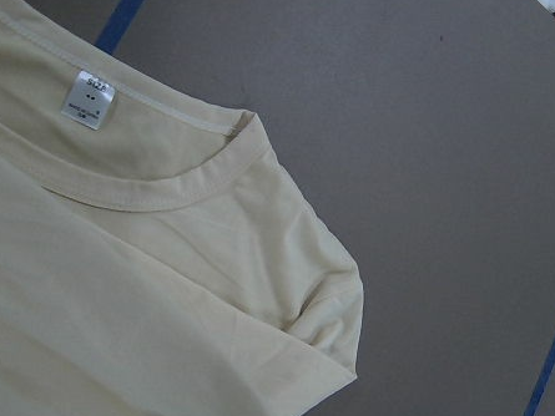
excess range of the point at (489, 20) relative to the point at (228, 375) ... 23 cm
excess range of the point at (412, 8) relative to the point at (16, 370) ... 18 cm
depth reading for the point at (193, 223) ... 34 cm
Distance (the point at (16, 370), the point at (489, 20)) ... 39 cm
the point at (90, 100) camera depth ... 32 cm
direct distance the point at (282, 284)–the point at (412, 8) ... 21 cm
the point at (282, 284) distance to camera ... 36 cm
